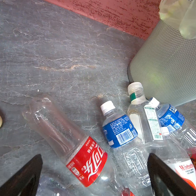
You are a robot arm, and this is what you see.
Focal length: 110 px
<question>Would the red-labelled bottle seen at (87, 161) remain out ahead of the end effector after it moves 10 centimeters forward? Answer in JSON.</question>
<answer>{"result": false}</answer>
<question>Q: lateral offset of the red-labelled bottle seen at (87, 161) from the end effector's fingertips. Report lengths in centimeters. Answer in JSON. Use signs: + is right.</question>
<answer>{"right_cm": -1.0}</answer>
